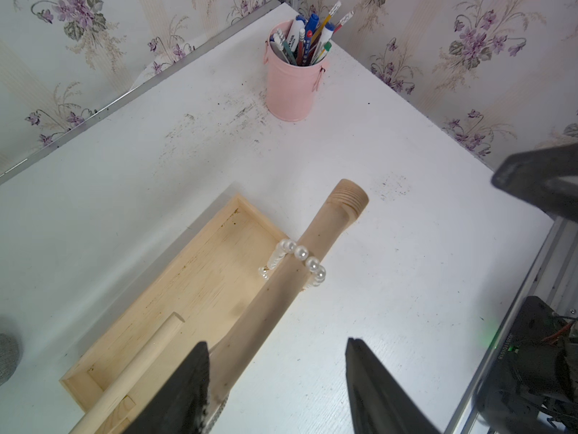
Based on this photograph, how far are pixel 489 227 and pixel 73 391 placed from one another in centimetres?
65.6

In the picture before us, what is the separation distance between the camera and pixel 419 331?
37.9cm

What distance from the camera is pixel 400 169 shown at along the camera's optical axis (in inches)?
18.22

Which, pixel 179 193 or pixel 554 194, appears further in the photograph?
pixel 179 193

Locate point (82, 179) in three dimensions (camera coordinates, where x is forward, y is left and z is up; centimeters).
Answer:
(38.5, 33.7, 5.8)

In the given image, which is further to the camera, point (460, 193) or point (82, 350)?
point (460, 193)

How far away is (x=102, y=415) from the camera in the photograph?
0.187m

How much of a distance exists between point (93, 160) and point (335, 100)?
453 millimetres

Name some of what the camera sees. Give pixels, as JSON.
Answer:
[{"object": "pearl necklace", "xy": [301, 254]}]

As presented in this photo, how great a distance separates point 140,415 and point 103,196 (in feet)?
1.373

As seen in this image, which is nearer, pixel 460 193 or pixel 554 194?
pixel 554 194

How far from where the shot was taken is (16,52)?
1.050 ft

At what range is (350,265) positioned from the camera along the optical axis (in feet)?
1.301

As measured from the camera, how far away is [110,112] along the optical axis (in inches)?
17.10

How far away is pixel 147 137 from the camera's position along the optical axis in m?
0.421

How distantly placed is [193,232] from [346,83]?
416mm

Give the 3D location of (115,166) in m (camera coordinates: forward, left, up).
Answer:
(0.398, 0.292, 0.079)

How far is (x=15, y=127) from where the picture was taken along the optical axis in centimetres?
36.8
